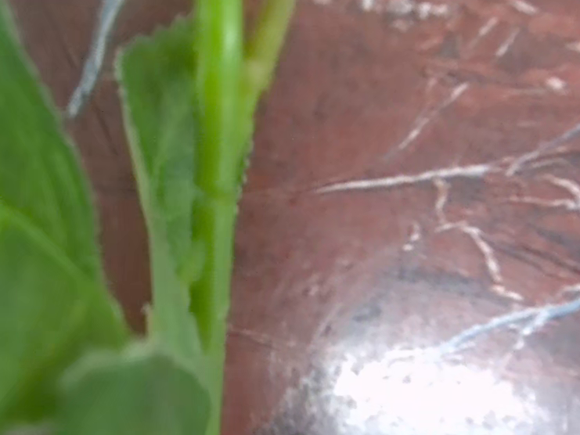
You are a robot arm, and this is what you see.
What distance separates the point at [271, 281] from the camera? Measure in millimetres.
83 millimetres
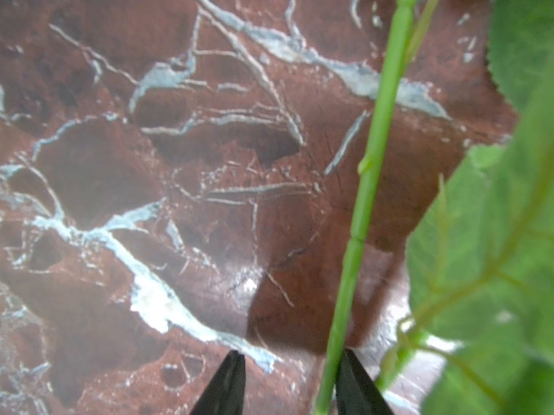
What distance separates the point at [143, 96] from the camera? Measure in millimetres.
92 millimetres
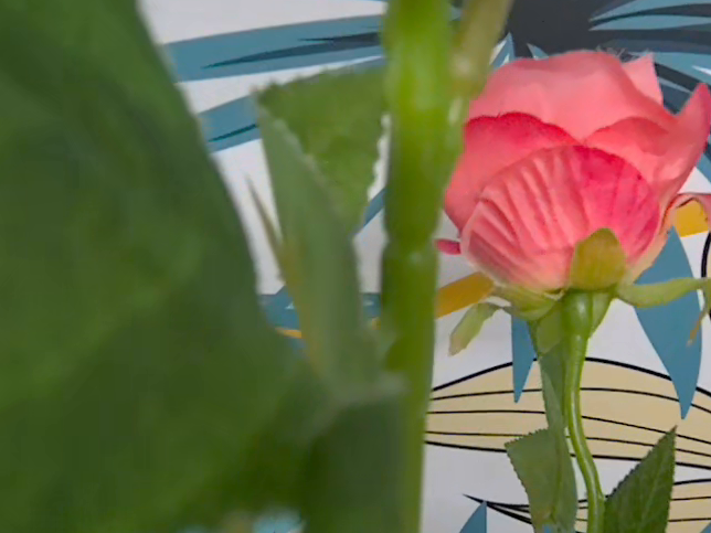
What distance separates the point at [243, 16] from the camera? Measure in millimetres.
324 millimetres
